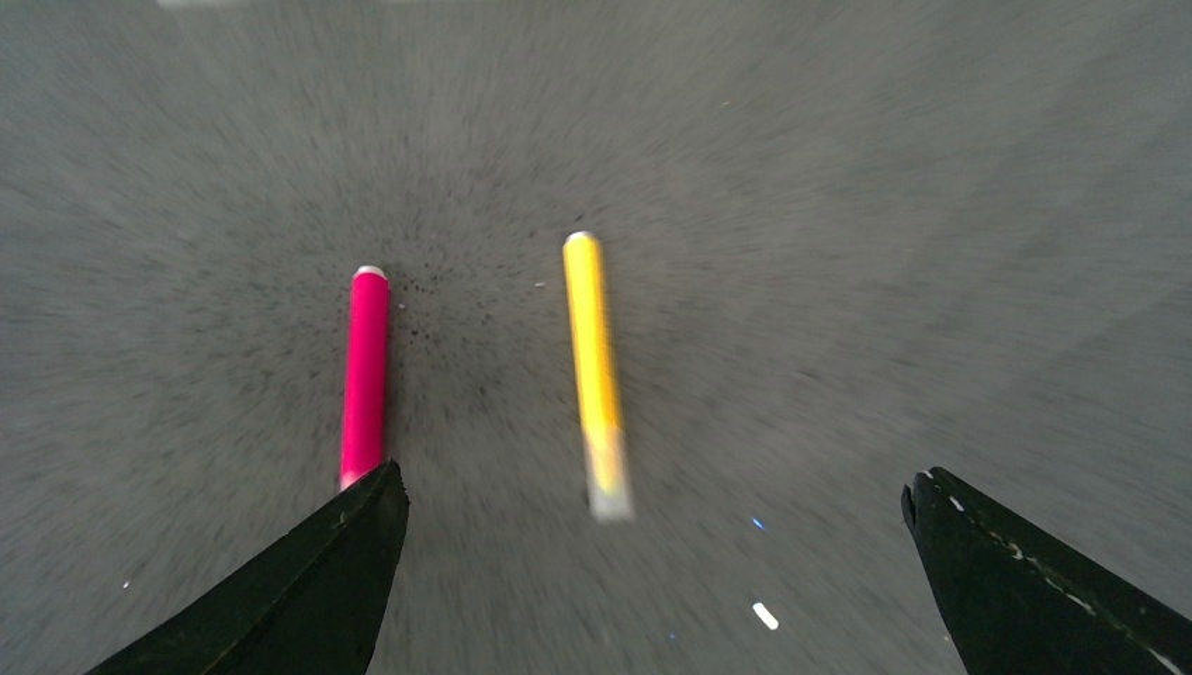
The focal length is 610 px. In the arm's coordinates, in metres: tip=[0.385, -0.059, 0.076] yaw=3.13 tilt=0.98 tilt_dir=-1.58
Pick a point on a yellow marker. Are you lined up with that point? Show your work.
Yellow marker: at (596, 352)
Spot straight below the gripper: (611, 585)
Error right in the image ≈ -0.007 m
Error up in the image ≈ 0.097 m
Image right, in the arm's axes = (cos(yaw), sin(yaw)) = (cos(3.13), sin(3.13)) = (-1.000, 0.012)
Image up, in the arm's axes = (-sin(yaw), cos(yaw)) = (-0.012, -1.000)
Move = error right × image right + error up × image up = -0.007 × (-1.000, 0.012) + 0.097 × (-0.012, -1.000) = (0.006, -0.097) m
Goal = tip + move = (0.385, -0.059) + (0.006, -0.097) = (0.391, -0.156) m
Length of the move = √(0.006² + (-0.097)²) = 0.097 m
Lined up (within 0.02 m)? 0.097 ≥ 0.02, so no
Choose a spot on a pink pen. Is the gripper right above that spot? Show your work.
Pink pen: at (367, 373)
Spot straight below the gripper: (611, 585)
Error right in the image ≈ -0.107 m
Error up in the image ≈ 0.084 m
Image right, in the arm's axes = (cos(yaw), sin(yaw)) = (cos(3.13), sin(3.13)) = (-1.000, 0.012)
Image up, in the arm's axes = (-sin(yaw), cos(yaw)) = (-0.012, -1.000)
Move = error right × image right + error up × image up = -0.107 × (-1.000, 0.012) + 0.084 × (-0.012, -1.000) = (0.106, -0.085) m
Goal = tip + move = (0.385, -0.059) + (0.106, -0.085) = (0.491, -0.144) m
Length of the move = √(0.106² + (-0.085)²) = 0.136 m
Lined up (within 0.02 m)? 0.136 ≥ 0.02, so no
